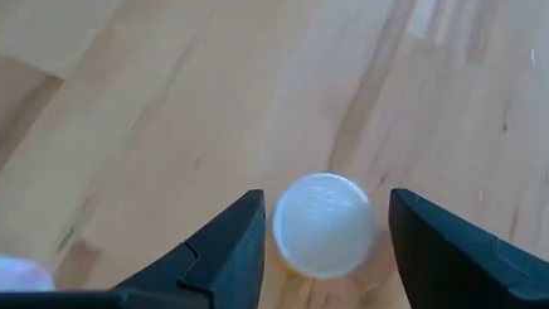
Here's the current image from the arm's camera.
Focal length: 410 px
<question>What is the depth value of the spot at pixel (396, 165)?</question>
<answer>Roughly 0.170 m from the viewpoint.</answer>
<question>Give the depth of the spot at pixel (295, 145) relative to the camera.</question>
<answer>Maybe 0.174 m.</answer>
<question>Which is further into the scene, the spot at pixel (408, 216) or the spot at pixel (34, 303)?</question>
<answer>That's the spot at pixel (408, 216).</answer>
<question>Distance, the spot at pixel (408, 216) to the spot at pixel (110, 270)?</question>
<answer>approx 0.119 m</answer>
